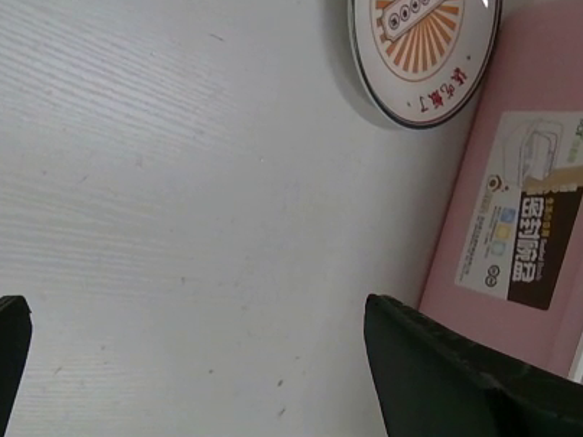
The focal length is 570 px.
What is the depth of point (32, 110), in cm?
27.7
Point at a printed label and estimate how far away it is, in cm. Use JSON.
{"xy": [538, 165], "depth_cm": 43.1}
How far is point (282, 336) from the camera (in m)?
0.417
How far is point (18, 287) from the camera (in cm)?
29.3
